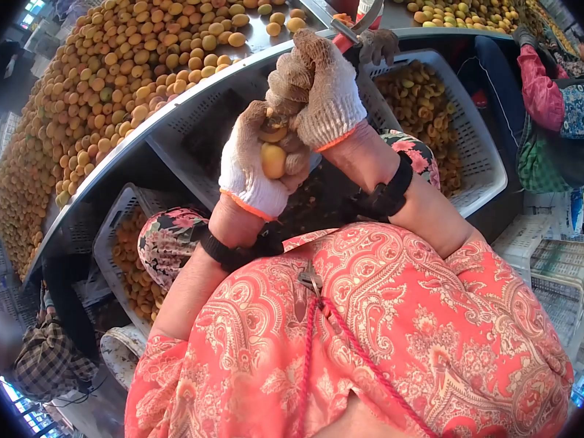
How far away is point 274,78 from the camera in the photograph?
19.2 centimetres

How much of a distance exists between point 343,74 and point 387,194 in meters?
0.124

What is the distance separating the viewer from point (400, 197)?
0.687ft

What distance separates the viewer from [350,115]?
0.595ft

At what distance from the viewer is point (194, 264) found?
233 millimetres

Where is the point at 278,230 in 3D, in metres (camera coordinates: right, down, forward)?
(-0.049, 0.042, 0.783)

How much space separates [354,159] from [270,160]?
83mm

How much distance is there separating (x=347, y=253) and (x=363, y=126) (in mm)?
120

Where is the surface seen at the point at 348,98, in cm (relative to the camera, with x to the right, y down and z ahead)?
(5.0, -10.8, 17.6)

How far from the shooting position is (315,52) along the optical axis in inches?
6.18

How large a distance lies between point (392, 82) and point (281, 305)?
2.459 ft

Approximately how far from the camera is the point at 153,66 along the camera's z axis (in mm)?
421

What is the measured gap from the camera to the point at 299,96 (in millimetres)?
193

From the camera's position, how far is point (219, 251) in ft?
0.738

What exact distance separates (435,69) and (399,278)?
2.610 feet

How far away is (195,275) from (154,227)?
0.187m

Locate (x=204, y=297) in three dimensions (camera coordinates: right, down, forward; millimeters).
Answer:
(-96, 86, 221)

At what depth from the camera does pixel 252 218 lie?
0.236 m
